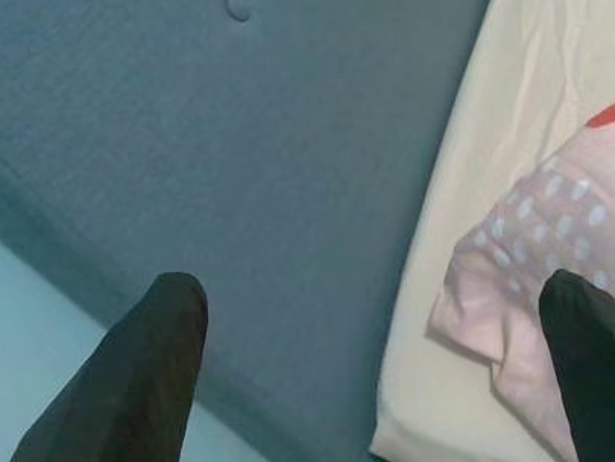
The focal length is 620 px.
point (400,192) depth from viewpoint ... 64.8cm
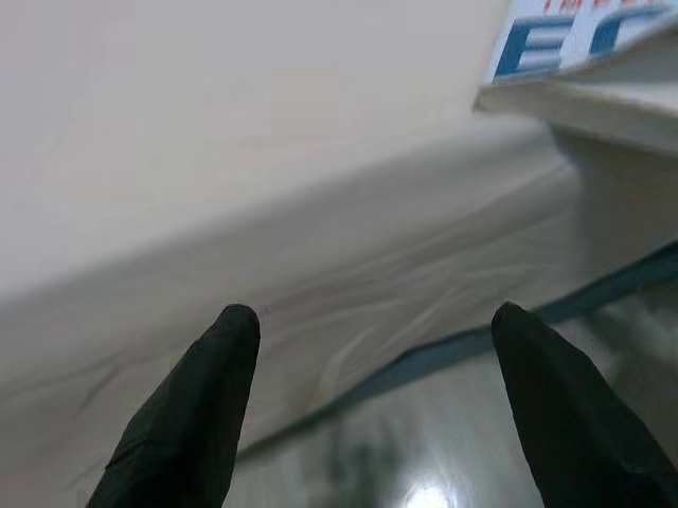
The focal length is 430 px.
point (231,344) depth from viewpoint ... 8.7cm
